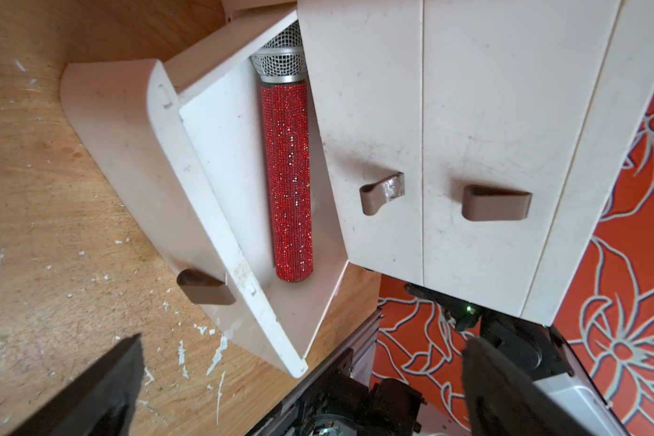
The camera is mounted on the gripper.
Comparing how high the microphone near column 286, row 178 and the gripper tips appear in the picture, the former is higher.
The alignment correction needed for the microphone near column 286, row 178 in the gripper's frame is 1 cm to the left and 4 cm down.
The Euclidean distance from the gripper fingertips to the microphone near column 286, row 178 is 19 cm.
